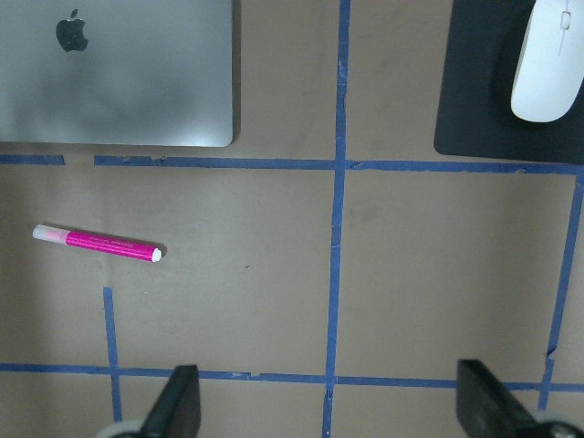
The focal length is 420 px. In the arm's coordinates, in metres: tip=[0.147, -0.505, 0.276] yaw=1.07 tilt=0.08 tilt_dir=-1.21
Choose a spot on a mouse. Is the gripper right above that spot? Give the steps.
Mouse: at (550, 66)
Where the gripper would land: (320, 233)
Gap right in the image ≈ 0.207 m
Gap up in the image ≈ 0.159 m
Image right, in the arm's axes = (cos(yaw), sin(yaw)) = (cos(1.07), sin(1.07)) = (0.480, 0.877)
Image up, in the arm's axes = (-sin(yaw), cos(yaw)) = (-0.877, 0.480)
Move = gap right × image right + gap up × image up = 0.207 × (0.480, 0.877) + 0.159 × (-0.877, 0.480) = (-0.040, 0.258) m
New position = tip + move = (0.147, -0.505) + (-0.040, 0.258) = (0.107, -0.247) m
Length of the move = √((-0.040)² + 0.258²) = 0.261 m
Lined up (within 0.02 m)? 0.261 ≥ 0.02, so no
